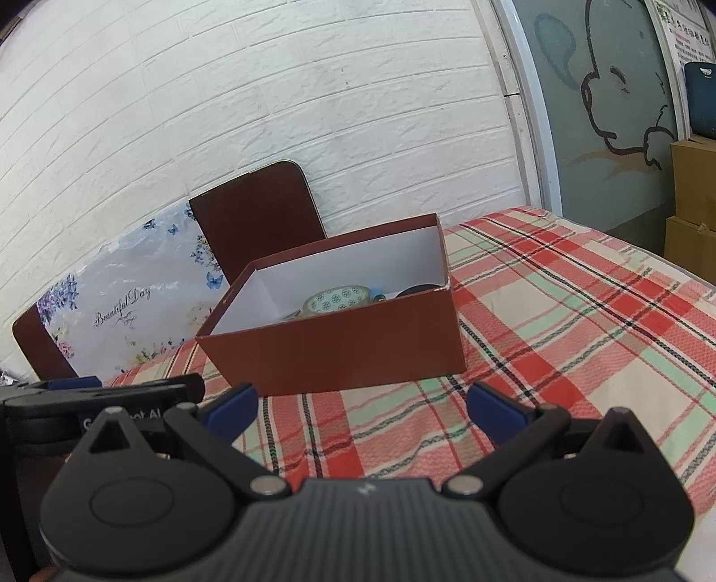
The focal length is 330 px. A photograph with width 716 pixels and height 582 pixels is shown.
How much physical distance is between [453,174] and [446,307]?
0.47m

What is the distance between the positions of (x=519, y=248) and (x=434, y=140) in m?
0.29

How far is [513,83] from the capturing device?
0.56 m

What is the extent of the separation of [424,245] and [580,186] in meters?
0.60

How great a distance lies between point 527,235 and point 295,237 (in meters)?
0.41

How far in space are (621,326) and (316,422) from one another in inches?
13.31

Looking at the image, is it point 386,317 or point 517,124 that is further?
point 517,124

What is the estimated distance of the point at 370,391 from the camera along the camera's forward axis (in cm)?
33.9

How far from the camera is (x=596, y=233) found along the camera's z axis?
43.8cm

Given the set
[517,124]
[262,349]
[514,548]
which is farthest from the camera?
[517,124]

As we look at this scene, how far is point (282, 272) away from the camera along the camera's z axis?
1.579ft

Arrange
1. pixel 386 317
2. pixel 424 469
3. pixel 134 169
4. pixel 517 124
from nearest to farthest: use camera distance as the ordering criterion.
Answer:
1. pixel 424 469
2. pixel 386 317
3. pixel 134 169
4. pixel 517 124

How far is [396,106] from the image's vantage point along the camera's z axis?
0.55 metres

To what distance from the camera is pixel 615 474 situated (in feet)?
0.16

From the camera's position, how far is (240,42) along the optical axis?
42.8 centimetres

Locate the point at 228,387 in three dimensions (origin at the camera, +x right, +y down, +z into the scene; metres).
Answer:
(-0.186, 0.104, 0.418)

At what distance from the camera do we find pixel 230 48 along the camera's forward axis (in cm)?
42.8

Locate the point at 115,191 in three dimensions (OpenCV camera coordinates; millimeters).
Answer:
(-475, -225, 474)

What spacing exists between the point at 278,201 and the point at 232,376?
32.8 centimetres

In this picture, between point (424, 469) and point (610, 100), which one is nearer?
point (424, 469)

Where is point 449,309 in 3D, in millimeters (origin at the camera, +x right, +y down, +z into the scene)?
(71, -1, 278)

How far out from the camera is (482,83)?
0.56 m

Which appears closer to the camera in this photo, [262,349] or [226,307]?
[262,349]
